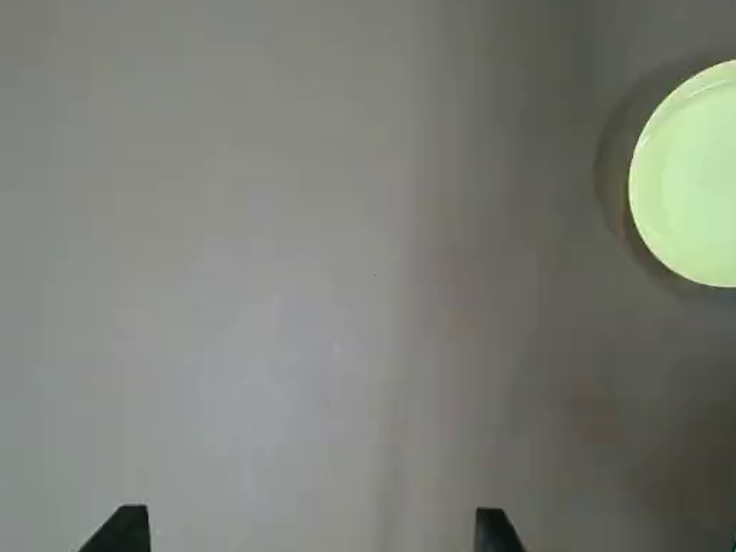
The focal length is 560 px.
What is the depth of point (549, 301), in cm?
50.3
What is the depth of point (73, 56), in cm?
49.3
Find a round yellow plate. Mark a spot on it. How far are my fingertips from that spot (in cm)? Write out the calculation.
Where the fingertips would meet: at (315, 516), depth ≈ 15.6 cm
Round yellow plate: at (715, 164), depth ≈ 47.0 cm
Forward = object depth - fingertip depth = 47.0 - 15.6 = 31.4 cm
Right of the fingertips ≈ 32.6 cm
Down from the fingertips ≈ -19.9 cm
Distance = sqrt(forward^2 + right^2 + down^2) = sqrt(31.4^2 + 32.6^2 + (-19.9)^2) = 49.4 cm
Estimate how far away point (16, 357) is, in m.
0.544
